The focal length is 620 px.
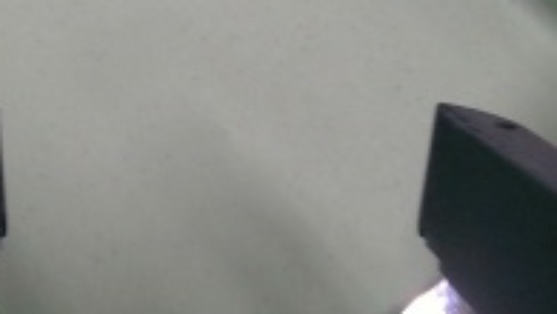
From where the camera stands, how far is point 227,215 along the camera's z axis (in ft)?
0.529

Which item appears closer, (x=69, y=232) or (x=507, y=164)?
(x=507, y=164)

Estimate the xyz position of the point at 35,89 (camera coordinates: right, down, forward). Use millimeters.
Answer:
(-66, -18, 161)

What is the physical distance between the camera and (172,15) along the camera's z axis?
0.558 feet

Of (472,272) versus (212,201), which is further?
(212,201)

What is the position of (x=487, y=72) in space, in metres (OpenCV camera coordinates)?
(0.054, -0.023, 0.178)

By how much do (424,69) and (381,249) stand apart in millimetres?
50

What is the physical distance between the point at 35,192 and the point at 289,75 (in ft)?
0.245

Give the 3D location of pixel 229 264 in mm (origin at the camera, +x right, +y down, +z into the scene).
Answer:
(-13, 27, 159)

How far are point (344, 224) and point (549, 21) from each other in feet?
0.262

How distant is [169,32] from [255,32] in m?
0.024

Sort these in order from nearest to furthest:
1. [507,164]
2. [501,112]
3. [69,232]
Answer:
1. [507,164]
2. [69,232]
3. [501,112]

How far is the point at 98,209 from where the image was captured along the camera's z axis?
0.157 metres

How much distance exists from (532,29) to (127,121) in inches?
4.44

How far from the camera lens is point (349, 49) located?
174 mm

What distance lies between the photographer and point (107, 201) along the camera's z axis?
0.517 ft

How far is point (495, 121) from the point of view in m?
0.100

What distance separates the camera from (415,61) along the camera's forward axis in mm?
176

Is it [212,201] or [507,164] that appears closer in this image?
[507,164]

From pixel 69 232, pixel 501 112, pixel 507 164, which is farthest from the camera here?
pixel 501 112

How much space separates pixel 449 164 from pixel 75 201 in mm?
96

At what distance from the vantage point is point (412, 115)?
0.173 m

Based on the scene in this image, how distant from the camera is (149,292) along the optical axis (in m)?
0.155
